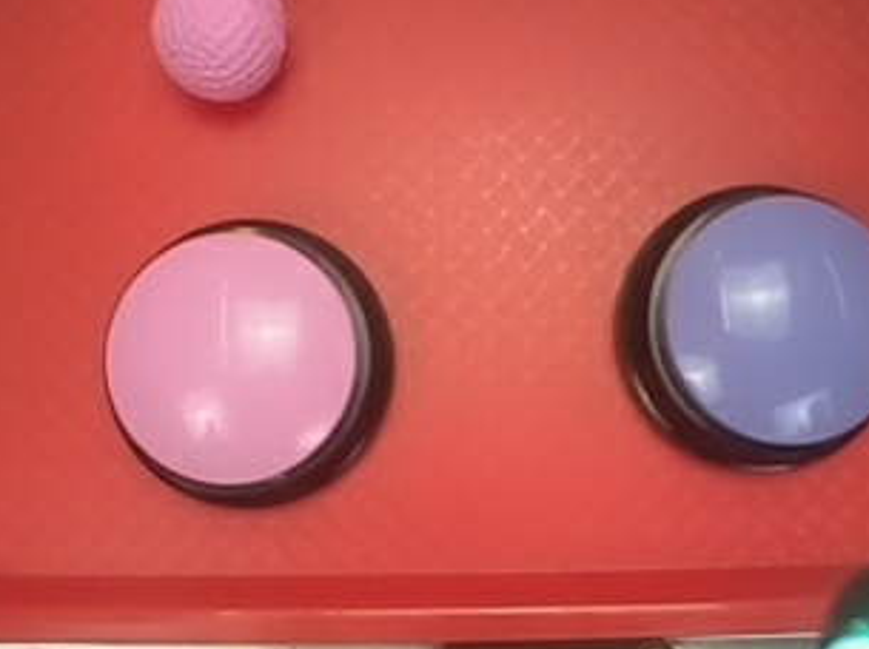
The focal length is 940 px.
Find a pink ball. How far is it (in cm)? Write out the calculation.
Pixel: (217, 29)
Edge pixels: (152, 29), (286, 29)
Size in pixels = 286 - 152 = 134 px
True size ≈ 4.0 cm
Depth = focal length · true size / size in pixels = 940 · 4.0 / 134 = 28.1 cm
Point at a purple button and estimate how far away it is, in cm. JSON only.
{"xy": [779, 325], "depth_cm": 26.5}
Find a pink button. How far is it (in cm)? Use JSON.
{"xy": [243, 368], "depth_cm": 26.3}
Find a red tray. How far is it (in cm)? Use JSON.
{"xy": [471, 579], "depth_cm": 28.6}
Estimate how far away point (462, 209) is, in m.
0.296
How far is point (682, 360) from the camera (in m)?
0.267
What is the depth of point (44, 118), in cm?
29.8
